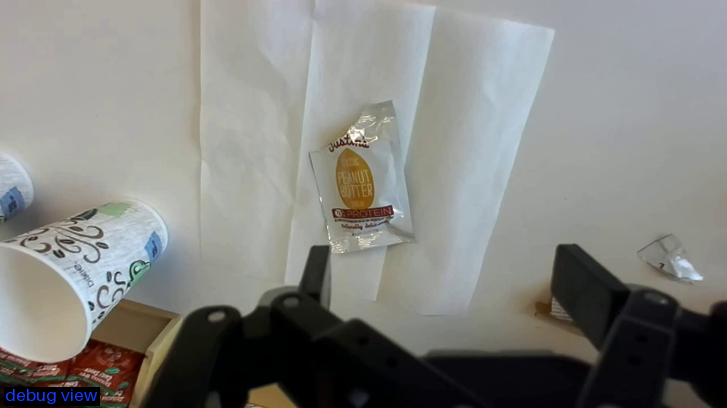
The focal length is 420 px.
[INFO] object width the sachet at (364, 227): 71 millimeters
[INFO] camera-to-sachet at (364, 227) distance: 327 millimeters
